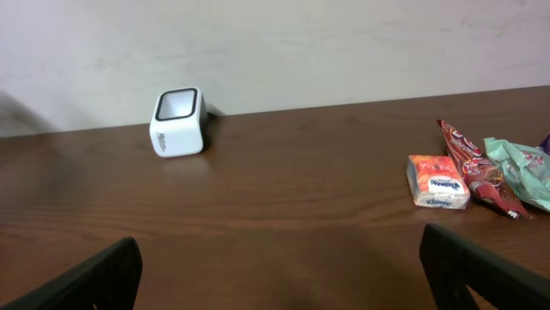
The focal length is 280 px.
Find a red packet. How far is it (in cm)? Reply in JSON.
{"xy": [482, 176], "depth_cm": 32.8}
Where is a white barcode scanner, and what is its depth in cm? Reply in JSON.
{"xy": [180, 116], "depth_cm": 49.7}
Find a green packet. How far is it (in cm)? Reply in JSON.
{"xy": [522, 160], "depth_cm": 30.9}
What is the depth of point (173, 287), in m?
0.28
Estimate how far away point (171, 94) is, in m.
0.53
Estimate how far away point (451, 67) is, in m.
0.55
